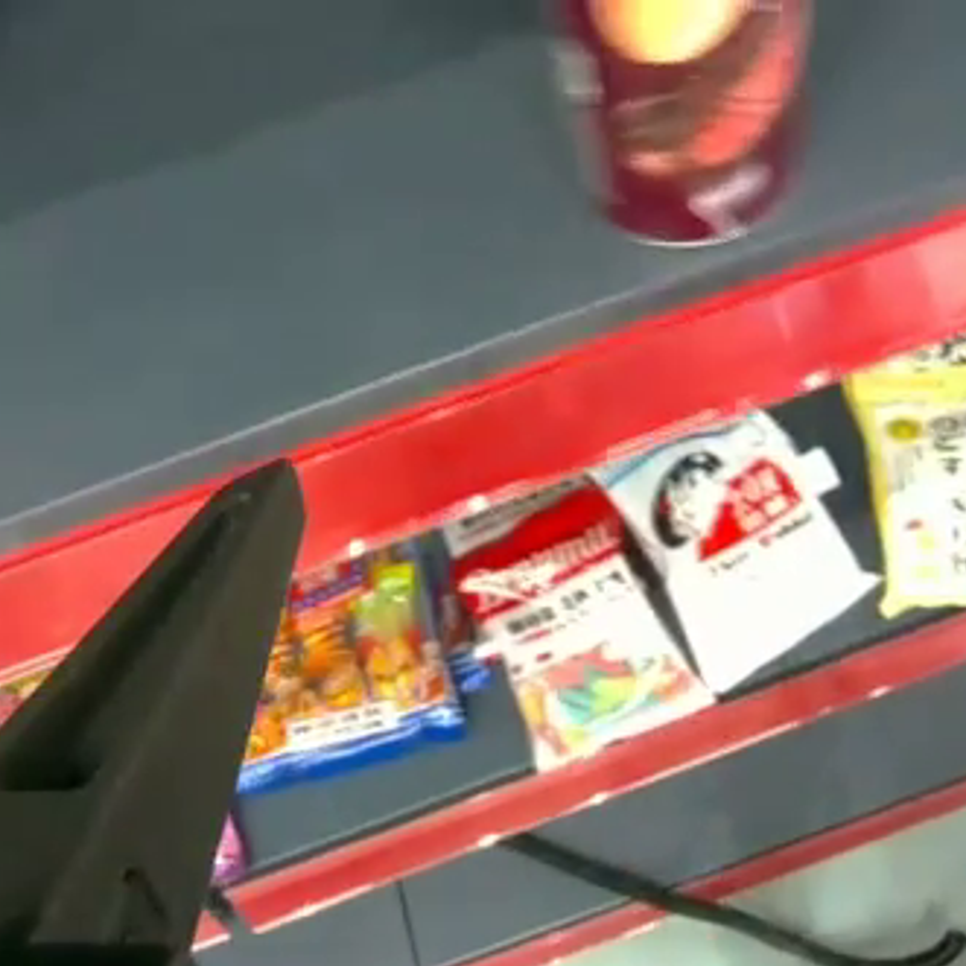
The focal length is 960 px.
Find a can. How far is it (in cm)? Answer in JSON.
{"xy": [675, 68], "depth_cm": 23.5}
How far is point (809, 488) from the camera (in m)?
0.67
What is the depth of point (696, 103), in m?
0.24
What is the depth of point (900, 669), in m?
0.67
